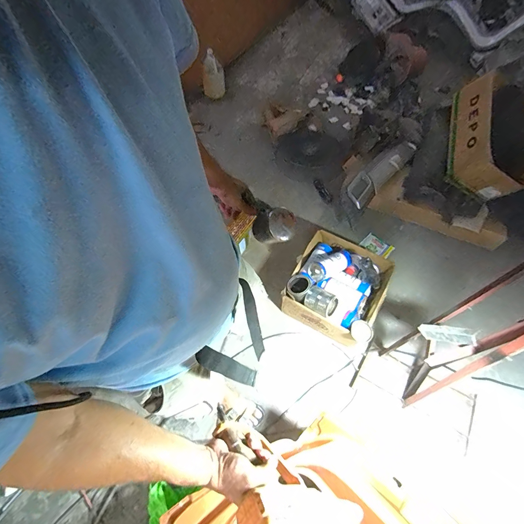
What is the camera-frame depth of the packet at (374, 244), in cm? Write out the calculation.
Opposite edges: (363, 238), (390, 254)
Physical span across the line of sight ≈ 16.9 cm
Span in pixels = √((390 − 363)² + (254 − 238)²) = 31 px
Focal length ≈ 300 px
Depth = focal length × physical span ÷ span in pixels = 300 × 16.9 ÷ 31 = 163.5 cm
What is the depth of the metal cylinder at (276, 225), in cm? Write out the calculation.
Opposite edges: (252, 225), (296, 225)
Physical span across the line of sight ≈ 10.5 cm
Span in pixels = 296 − 252 = 44 px
Depth = focal length × physical span ÷ span in pixels = 300 × 10.5 ÷ 44 = 71.6 cm
